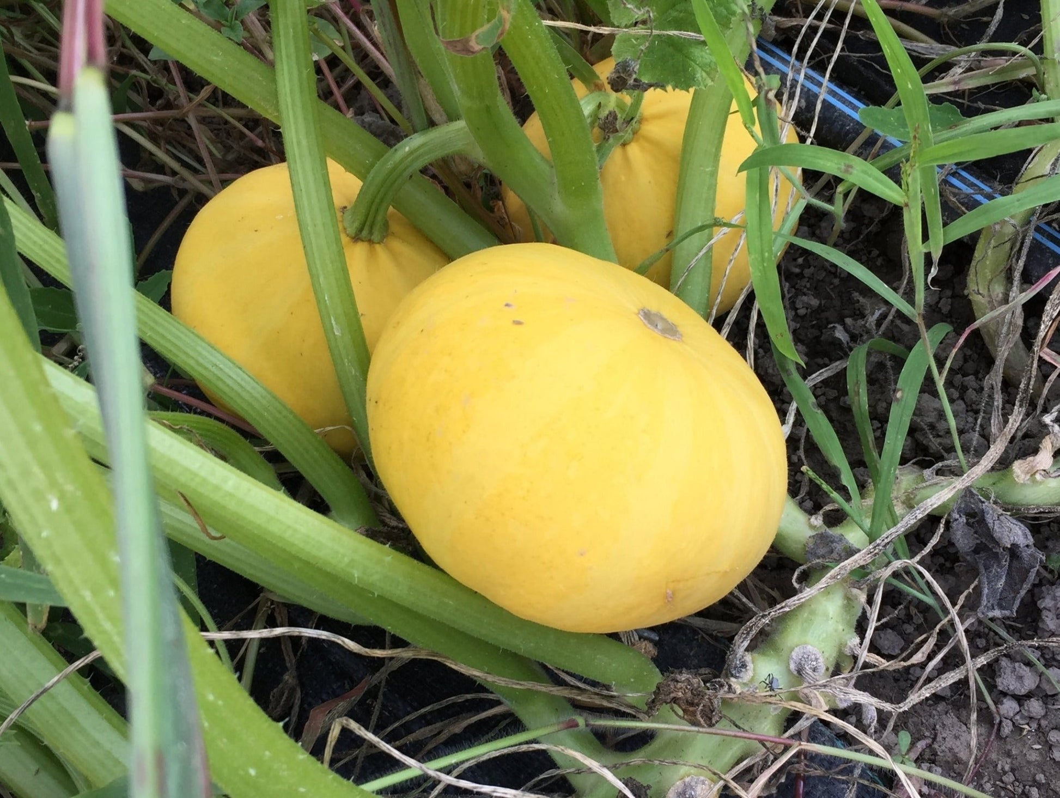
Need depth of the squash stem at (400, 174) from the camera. 69.2 centimeters
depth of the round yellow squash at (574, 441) 57.4 centimeters
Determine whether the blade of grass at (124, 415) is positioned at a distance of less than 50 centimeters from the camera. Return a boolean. True
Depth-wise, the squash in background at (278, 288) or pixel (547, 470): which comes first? Pixel (547, 470)
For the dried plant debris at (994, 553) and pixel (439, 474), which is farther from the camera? The dried plant debris at (994, 553)
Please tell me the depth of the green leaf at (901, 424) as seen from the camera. 66.2 centimeters
